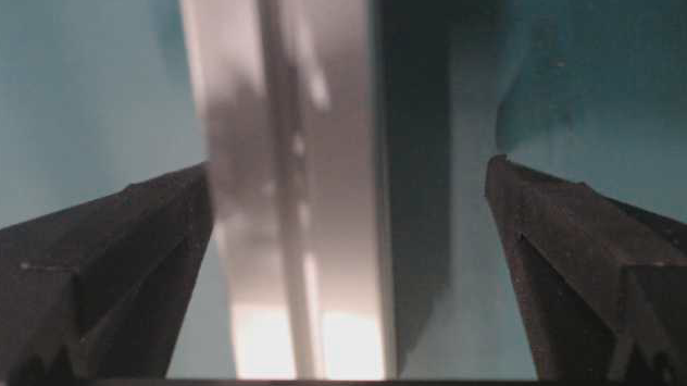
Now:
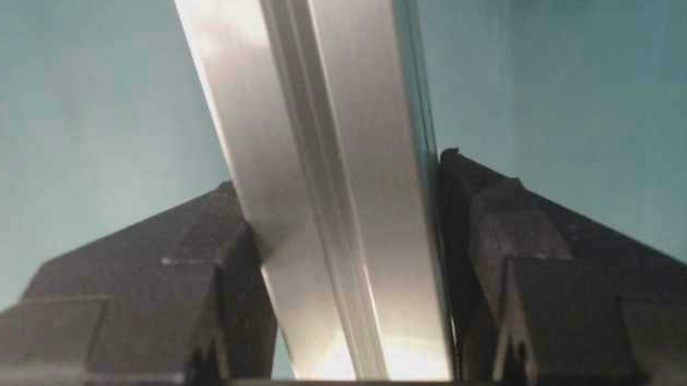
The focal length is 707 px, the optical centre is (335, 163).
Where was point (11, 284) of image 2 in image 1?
out of view
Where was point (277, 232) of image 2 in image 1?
moved
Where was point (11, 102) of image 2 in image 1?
out of view
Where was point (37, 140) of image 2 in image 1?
out of view
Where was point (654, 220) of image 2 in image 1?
out of view
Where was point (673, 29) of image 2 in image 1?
out of view
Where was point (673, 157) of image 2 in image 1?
out of view
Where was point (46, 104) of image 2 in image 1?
out of view
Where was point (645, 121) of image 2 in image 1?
out of view
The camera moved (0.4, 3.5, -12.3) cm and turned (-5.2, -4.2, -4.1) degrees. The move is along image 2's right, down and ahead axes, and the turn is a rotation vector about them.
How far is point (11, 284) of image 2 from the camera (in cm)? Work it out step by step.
Same point in image 1: out of view, so can't triangulate
Depth by eye ≈ 38.4 cm
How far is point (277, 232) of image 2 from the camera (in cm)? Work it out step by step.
Same point in image 1: it moved, so can't triangulate
Depth by eye ≈ 11.3 cm
